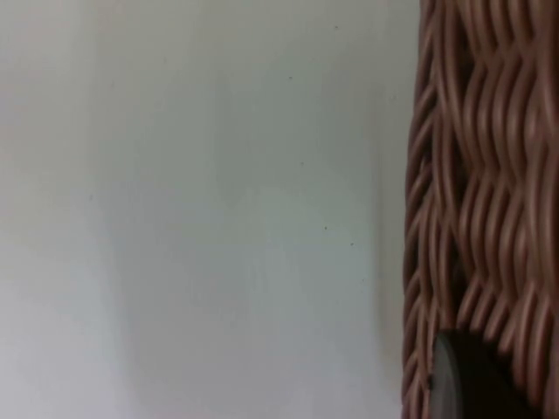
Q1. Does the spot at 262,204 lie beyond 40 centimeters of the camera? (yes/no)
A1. no

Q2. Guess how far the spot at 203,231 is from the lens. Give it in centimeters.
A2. Somewhere near 21.9 centimeters.

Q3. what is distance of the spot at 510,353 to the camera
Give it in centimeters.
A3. That's 12.6 centimeters.

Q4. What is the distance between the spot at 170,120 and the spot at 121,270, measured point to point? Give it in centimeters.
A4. About 6.2 centimeters apart.

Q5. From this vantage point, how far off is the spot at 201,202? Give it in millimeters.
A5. The depth is 217 millimeters.

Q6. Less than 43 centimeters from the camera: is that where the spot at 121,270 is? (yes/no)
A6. yes

